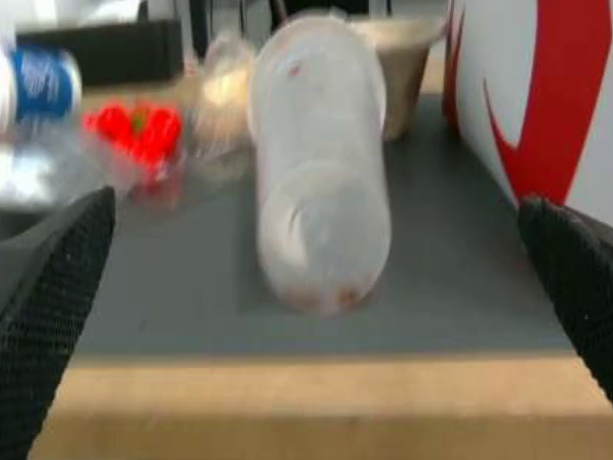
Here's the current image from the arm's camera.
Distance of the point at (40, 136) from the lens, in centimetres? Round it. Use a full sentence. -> Along the camera's viewing axis, the point at (40, 136) is 40 centimetres out.
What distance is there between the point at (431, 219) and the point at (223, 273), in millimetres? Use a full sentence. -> The estimated distance from the point at (223, 273) to the point at (431, 219) is 123 millimetres.
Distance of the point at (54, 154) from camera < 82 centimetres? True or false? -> true
